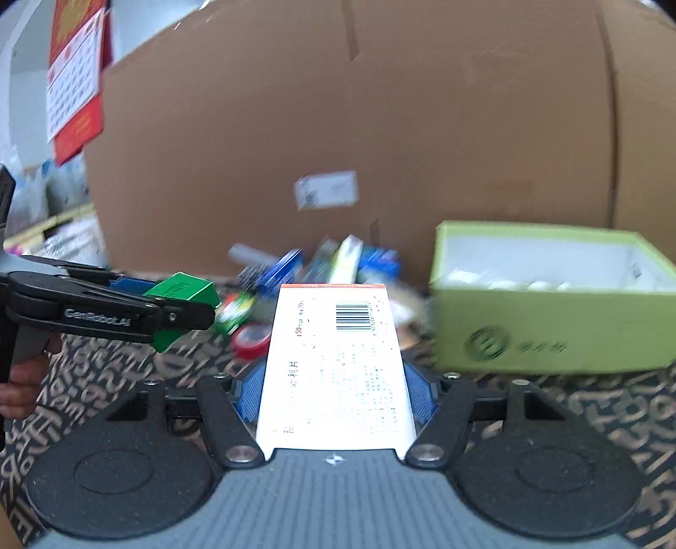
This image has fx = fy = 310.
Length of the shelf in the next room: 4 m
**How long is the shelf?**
4 m

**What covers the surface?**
A dark patterned cloth

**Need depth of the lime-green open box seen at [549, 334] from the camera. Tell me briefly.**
Looks like 20.8 centimetres.

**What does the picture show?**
A gripper holds a white box with a barcode over a patterned cloth, with another gripper holding a green object on the left, a pile of small items and an open green box behind, and a large cardboard sheet at the back.

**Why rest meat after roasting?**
Resting lets the juices settle so that the meat stays moist when it's cut.

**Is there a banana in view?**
No, there isn't.

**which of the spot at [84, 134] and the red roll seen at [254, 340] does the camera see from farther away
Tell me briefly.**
The spot at [84, 134] lies farther out.

